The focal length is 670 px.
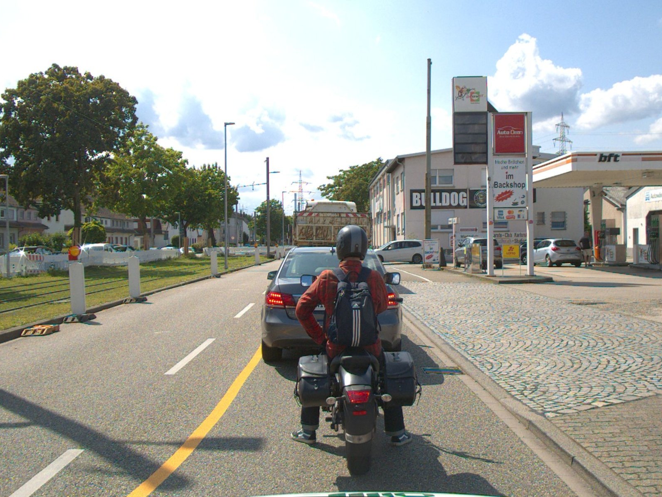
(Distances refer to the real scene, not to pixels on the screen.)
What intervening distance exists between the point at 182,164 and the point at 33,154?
20898 mm

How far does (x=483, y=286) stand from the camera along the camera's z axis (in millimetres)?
21505

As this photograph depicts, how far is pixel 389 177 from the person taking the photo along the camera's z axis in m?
59.4

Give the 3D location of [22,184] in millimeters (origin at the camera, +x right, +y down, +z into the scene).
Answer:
(-17794, -3500, 38880)

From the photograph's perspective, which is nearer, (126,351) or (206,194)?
(126,351)

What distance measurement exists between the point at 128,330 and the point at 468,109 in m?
17.0

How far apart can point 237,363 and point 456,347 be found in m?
3.30

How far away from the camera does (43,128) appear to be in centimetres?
3852

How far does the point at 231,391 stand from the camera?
7.07 metres

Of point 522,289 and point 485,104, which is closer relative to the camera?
point 522,289

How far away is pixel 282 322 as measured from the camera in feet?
25.9

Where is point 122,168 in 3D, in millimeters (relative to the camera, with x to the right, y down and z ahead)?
(-17310, -6316, 55814)

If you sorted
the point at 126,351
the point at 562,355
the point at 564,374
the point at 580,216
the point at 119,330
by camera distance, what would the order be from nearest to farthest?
the point at 564,374 → the point at 562,355 → the point at 126,351 → the point at 119,330 → the point at 580,216

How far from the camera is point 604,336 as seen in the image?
1001 centimetres

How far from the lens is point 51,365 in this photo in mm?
9015

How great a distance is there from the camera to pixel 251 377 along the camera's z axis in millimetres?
7796

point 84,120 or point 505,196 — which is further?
point 84,120

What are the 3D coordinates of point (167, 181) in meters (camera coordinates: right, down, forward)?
(-14.20, -5.56, 58.29)

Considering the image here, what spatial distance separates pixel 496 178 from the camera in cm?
2557

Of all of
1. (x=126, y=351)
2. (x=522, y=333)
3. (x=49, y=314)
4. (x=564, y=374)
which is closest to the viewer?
(x=564, y=374)

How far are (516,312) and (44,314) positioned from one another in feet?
33.3

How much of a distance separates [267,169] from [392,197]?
16.5m

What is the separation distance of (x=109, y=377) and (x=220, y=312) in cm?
711
